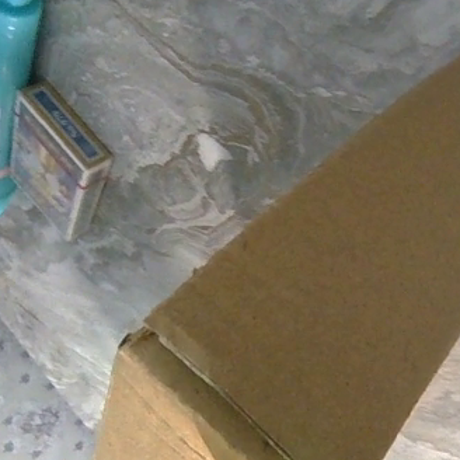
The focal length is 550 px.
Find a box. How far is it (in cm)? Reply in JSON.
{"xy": [276, 376], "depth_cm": 8.2}
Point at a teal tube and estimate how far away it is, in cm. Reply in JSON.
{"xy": [3, 14], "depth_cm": 25.6}
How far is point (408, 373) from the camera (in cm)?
9.3
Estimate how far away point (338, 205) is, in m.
0.100
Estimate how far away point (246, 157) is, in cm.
25.1
